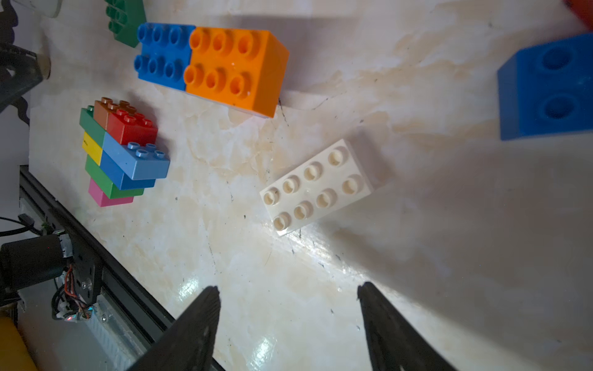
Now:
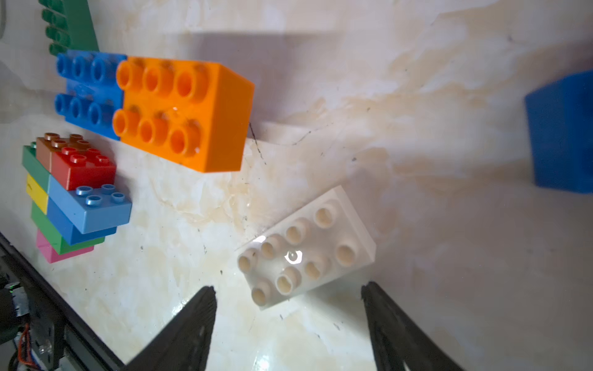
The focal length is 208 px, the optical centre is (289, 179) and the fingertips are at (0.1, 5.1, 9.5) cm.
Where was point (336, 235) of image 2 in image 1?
[343, 173]
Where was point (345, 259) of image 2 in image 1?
[349, 191]
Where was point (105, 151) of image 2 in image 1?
[149, 116]
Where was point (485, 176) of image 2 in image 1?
[463, 134]
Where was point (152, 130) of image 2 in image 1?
[215, 79]
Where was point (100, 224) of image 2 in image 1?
[146, 174]
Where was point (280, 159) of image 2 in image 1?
[300, 121]
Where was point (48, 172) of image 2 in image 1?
[103, 130]
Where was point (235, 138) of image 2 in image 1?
[272, 92]
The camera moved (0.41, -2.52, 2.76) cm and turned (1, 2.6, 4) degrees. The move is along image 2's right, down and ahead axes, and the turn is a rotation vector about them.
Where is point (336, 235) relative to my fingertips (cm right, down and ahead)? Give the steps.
Same point in image 1: (343, 173)
Lens distortion: small
Corrected for the turn = (343, 173) rotated by (-1, -2.6, -4) degrees = (333, 173)
Shift in y = 173 - 235 = -62 px
Pixels from centre = 173 - 179 = -6 px
Depth = (focal length * move down - pixels from centre * move ahead) / shift = (208 * (-2.52) - (-6) * 2.76) / (-62) = (-524.16 - (-16.56)) / (-62) = -507.6 / (-62) = 8.2 cm
Right of the camera ~ 1.9 cm
Down from the camera ~ 2.0 cm
From the fingertips = (right, down, depth) - fingertips = (1.9, 2.0, 8.2) - (0.1, 5.1, 9.5) = (1.8, -3.1, -1.3) cm
If I closed now, would that point be between the fingertips? no
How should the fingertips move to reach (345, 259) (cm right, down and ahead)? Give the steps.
Same point in image 1: (349, 191)
Lens distortion: small
Corrected for the turn = (349, 191) rotated by (-1, -2.6, -4) degrees = (340, 191)
Shift in y = 191 - 259 = -68 px
Pixels from centre = 191 - 179 = 12 px
Depth = (focal length * move down - pixels from centre * move ahead) / shift = (208 * (-2.52) - 12 * 2.76) / (-68) = (-524.16 - 33.12) / (-68) = -557.28 / (-68) = 8.2 cm
Right of the camera ~ 2.2 cm
Down from the camera ~ 2.9 cm
From the fingertips = (right, down, depth) - fingertips = (2.2, 2.9, 8.2) - (0.1, 5.1, 9.5) = (2.1, -2.2, -1.3) cm
If I closed now, would that point be between the fingertips? no
